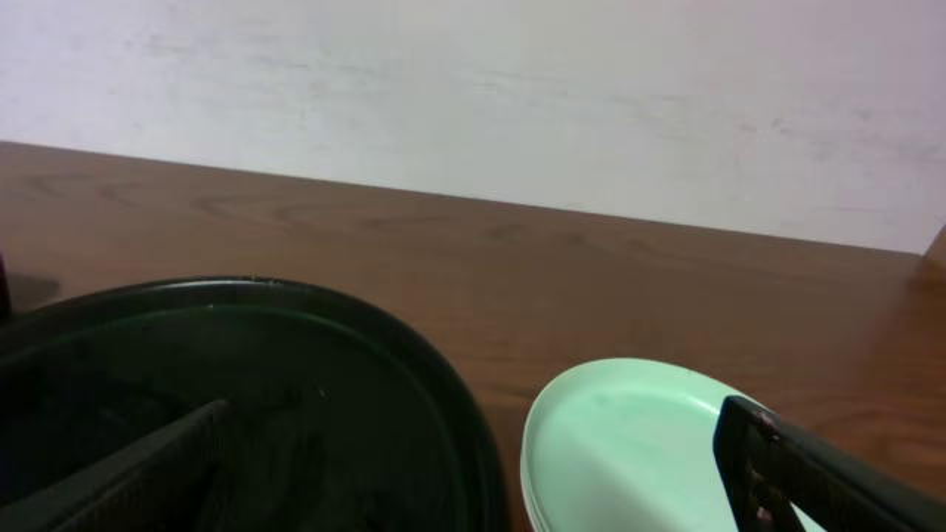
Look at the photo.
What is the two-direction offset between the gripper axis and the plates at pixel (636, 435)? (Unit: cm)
right 10.5 centimetres, then down 15.3 centimetres
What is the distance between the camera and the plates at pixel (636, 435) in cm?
roughly 30.2 centimetres
